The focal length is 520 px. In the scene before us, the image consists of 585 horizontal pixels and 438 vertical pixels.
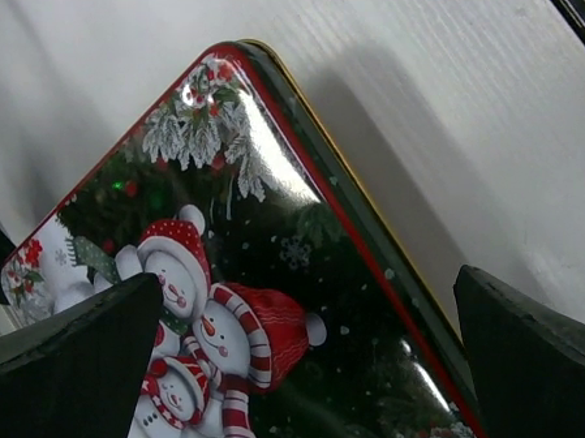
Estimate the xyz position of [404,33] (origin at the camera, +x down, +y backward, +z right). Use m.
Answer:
(-0.067, -0.182, 0.040)

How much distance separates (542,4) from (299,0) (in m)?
0.092

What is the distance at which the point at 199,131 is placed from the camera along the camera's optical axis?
173 millimetres

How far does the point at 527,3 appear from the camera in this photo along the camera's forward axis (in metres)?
0.157

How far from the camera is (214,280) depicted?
18.1cm

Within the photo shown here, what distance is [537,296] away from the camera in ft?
0.585

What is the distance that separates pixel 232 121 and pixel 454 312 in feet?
0.351

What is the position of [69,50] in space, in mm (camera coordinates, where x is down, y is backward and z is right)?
(-92, -287, -122)

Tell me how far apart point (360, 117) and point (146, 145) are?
81 mm

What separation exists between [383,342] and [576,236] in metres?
0.076

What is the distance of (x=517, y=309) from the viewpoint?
10.4cm

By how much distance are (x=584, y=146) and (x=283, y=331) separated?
0.375 ft

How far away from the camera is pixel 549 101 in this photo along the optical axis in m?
0.161

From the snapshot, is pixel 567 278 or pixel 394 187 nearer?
pixel 567 278

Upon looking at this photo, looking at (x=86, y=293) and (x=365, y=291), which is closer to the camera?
(x=365, y=291)

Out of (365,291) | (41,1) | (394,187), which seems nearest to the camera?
(365,291)

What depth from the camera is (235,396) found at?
0.185 m

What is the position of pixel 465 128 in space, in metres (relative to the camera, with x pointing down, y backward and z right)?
(-0.032, -0.179, 0.061)

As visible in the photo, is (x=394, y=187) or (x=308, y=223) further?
(x=394, y=187)

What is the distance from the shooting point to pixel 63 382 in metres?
0.097

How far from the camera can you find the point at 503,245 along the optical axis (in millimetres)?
181

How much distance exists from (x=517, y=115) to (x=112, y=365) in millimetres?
143

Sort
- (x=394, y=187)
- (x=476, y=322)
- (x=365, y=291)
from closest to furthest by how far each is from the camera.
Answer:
(x=476, y=322)
(x=365, y=291)
(x=394, y=187)
